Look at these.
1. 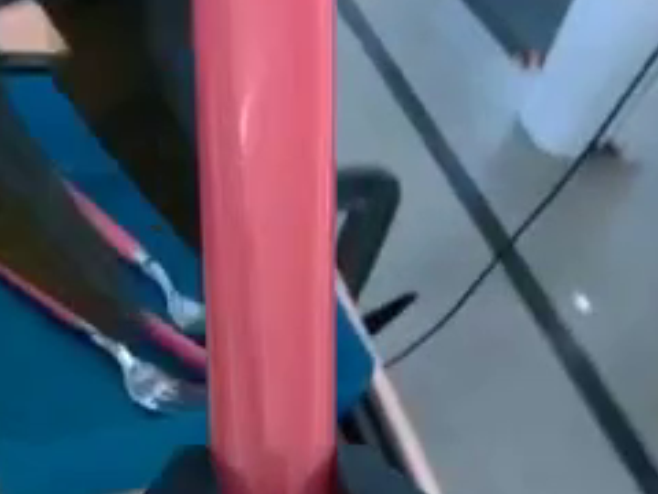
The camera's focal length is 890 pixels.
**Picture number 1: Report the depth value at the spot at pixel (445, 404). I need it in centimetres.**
166 centimetres

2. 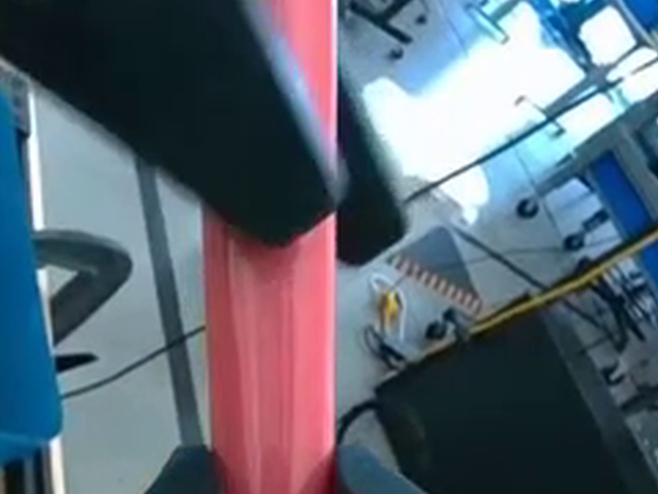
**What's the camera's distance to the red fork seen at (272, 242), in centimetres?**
10 centimetres

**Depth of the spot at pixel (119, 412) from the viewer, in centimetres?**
178 centimetres

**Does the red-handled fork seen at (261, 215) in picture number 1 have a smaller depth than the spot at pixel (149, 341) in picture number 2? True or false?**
true

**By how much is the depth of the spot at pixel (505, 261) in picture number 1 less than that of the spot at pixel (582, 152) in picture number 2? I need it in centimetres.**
186 centimetres

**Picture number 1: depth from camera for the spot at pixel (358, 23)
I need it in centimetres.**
261 centimetres

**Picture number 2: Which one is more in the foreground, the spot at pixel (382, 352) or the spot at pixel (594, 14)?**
the spot at pixel (382, 352)

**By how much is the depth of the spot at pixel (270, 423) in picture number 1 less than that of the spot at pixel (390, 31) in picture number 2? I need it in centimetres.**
457 centimetres

